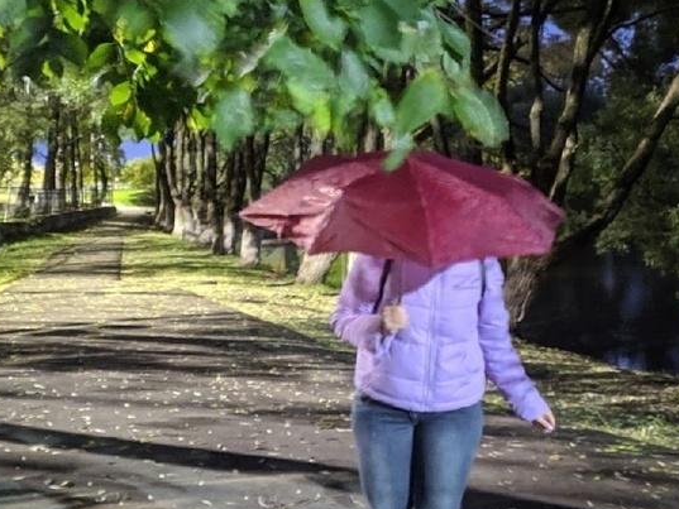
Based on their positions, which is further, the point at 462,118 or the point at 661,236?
the point at 661,236

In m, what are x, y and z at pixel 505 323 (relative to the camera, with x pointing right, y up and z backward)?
(0.65, -0.27, -3.61)

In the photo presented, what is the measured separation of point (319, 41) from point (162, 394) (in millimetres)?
6754

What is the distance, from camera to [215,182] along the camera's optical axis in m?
33.4

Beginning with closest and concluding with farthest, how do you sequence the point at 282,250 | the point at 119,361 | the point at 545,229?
the point at 545,229 < the point at 119,361 < the point at 282,250

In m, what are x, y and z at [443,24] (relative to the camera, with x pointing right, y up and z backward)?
(0.27, 0.59, -2.31)

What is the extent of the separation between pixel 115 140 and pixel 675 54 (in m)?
17.4

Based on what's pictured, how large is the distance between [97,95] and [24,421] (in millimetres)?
20866

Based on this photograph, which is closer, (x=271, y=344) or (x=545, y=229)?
(x=545, y=229)

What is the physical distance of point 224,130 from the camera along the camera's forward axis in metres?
2.05

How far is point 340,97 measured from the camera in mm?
2093

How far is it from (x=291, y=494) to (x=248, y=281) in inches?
630

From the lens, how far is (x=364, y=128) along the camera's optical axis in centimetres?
1617

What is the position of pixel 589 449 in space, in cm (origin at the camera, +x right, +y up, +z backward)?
(190, -147, -700)

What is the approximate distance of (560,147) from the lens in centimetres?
1365

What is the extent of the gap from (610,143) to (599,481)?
71.6ft

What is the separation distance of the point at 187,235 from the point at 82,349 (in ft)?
100

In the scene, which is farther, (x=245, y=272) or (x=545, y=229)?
(x=245, y=272)

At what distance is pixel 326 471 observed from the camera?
20.0ft

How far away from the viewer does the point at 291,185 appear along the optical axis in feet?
11.2

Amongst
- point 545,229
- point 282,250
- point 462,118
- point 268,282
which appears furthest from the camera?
point 282,250

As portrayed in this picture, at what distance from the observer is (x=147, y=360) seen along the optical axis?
33.6ft

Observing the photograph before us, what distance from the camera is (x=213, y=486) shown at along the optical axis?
5.68m
